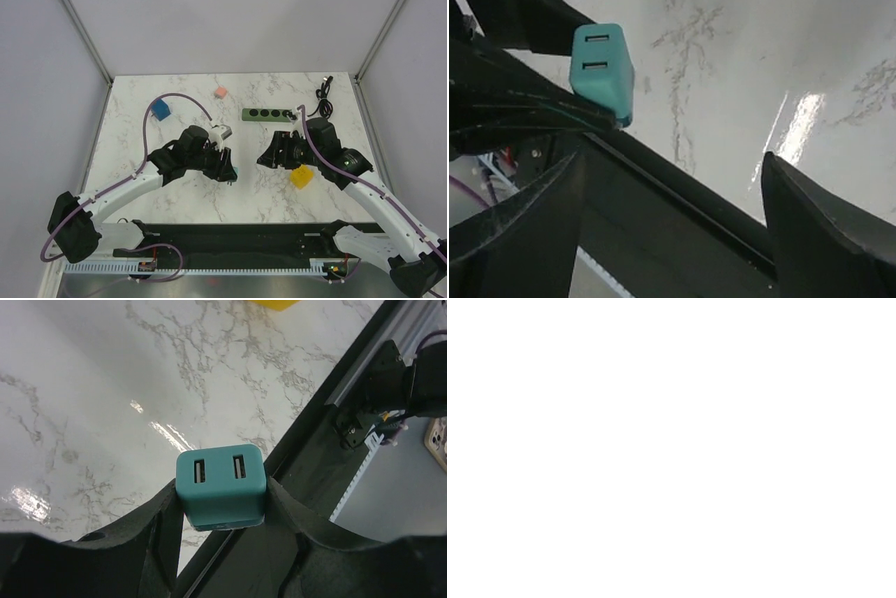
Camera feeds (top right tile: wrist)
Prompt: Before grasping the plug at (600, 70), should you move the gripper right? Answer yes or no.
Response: no

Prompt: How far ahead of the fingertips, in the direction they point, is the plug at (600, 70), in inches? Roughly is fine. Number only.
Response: 3

